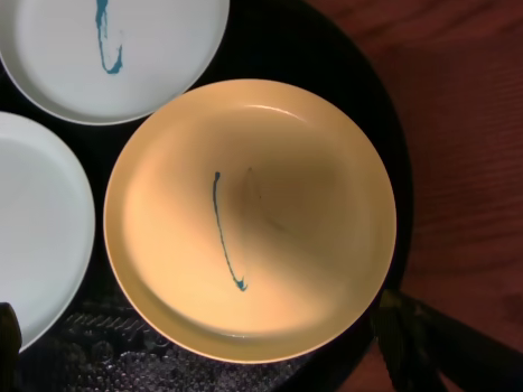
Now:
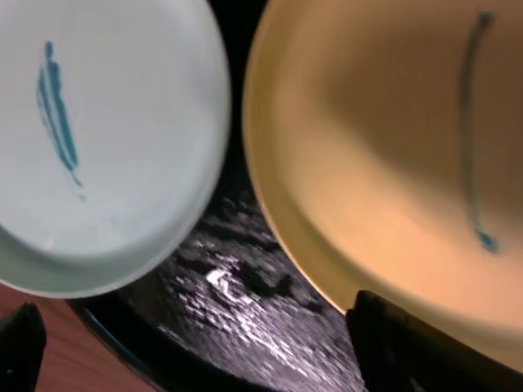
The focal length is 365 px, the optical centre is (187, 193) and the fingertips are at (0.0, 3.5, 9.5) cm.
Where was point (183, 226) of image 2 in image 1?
[63, 307]
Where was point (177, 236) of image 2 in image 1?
[58, 314]
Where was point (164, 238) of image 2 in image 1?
[49, 318]
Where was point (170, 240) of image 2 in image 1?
[53, 318]
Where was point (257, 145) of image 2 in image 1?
[112, 243]
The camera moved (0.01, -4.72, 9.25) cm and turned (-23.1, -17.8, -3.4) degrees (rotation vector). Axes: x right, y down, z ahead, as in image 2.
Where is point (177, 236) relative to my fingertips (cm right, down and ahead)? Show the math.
Same point in image 1: (58, 314)
Lens distortion: small
Without the rotation = (58, 314) rotated by (23.1, 17.8, 3.4) degrees = (179, 155)
Disparity in y = 155 - 236 = -81 px
Pixels from centre = 155 - 193 = -38 px
Depth = (focal length * move down - pixels from centre * move ahead) / disparity = (365 * (-4.72) - (-38) * 9.25) / (-81) = (-1722.8 - (-351.5)) / (-81) = -1371.3 / (-81) = 16.9 cm
Right of the camera = (x - centre x) * depth / focal length = (177 - 187) * 16.9 / 365 = -0.5 cm
Down from the camera = (y - centre y) * depth / focal length = (236 - 193) * 16.9 / 365 = 2.0 cm
From the fingertips = (right, down, depth) - fingertips = (-0.5, 2.0, 16.9) - (0.0, 3.5, 9.5) = (-0.5, -1.5, 7.4) cm
Between the fingers? no
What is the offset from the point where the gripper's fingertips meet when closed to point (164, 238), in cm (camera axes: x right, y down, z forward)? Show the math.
Same point in image 1: (49, 318)
Lens distortion: small
Without the rotation = (49, 318) rotated by (23.1, 17.8, 3.4) degrees = (171, 158)
Disparity in y = 158 - 238 = -80 px
Pixels from centre = 158 - 193 = -35 px
Depth = (focal length * move down - pixels from centre * move ahead) / disparity = (365 * (-4.72) - (-35) * 9.25) / (-80) = (-1722.8 - (-323.75)) / (-80) = -1399.05 / (-80) = 17.5 cm
Right of the camera = (x - centre x) * depth / focal length = (164 - 187) * 17.5 / 365 = -1.1 cm
Down from the camera = (y - centre y) * depth / focal length = (238 - 193) * 17.5 / 365 = 2.2 cm
From the fingertips = (right, down, depth) - fingertips = (-1.1, 2.2, 17.5) - (0.0, 3.5, 9.5) = (-1.1, -1.3, 8.0) cm
Between the fingers? no
